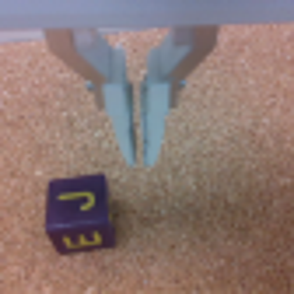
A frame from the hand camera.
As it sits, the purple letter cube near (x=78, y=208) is three centimetres tall.
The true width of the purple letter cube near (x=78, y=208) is three centimetres.
